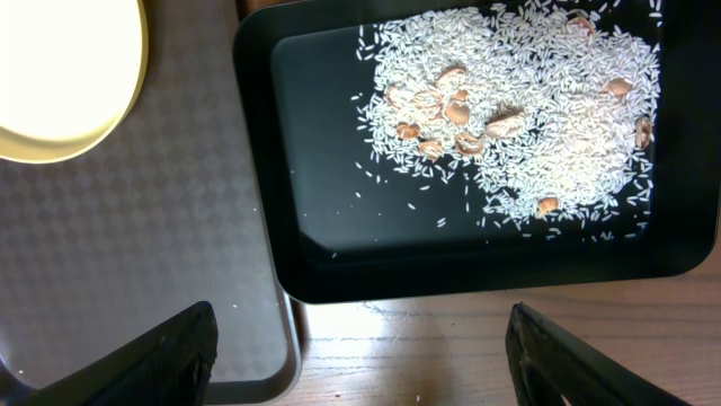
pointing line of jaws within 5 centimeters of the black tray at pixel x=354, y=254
No.
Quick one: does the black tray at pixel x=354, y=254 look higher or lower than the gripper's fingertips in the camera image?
Higher.
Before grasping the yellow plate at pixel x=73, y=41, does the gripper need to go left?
Yes.
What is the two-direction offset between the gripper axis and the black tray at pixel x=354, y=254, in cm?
0.3 centimeters to the left, 8.1 centimeters down.
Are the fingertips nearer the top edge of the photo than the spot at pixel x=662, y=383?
Yes.
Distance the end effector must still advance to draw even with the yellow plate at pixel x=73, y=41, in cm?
~20.3 centimeters.
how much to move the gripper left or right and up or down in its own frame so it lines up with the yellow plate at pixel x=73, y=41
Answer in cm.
20.0 centimeters to the left, 6.8 centimeters up.
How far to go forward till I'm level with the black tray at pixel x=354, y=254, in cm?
~16.5 centimeters.
